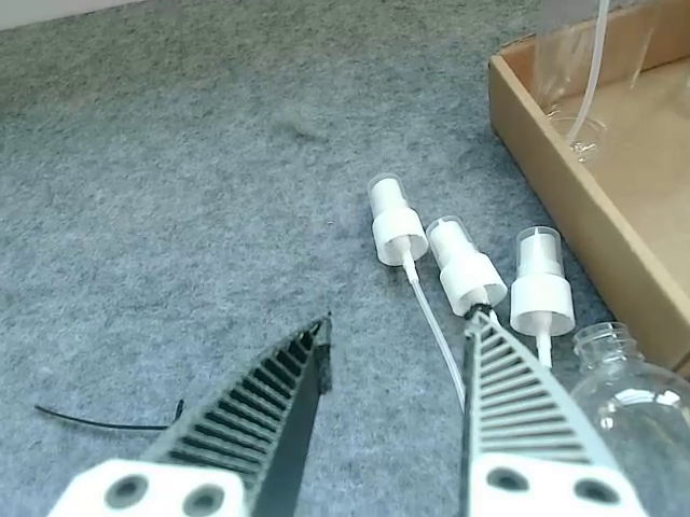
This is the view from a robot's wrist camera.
Between the spot at pixel x=69, y=108 and the spot at pixel x=347, y=274, which is further from where the shot was taken?
the spot at pixel x=69, y=108

For this image, determine the depth of the spot at pixel x=364, y=256.
231 millimetres

Camera-to-spot at pixel x=498, y=21 range?
304 millimetres

How far is the spot at pixel x=127, y=21 from where the picture was taken?
397 millimetres

Depth of the spot at pixel x=164, y=191 from the viewer?
284 millimetres

What is the depth value of the spot at pixel x=73, y=284?
260 millimetres

what is distance between the spot at pixel x=364, y=256 and the spot at pixel x=498, y=21
185 millimetres

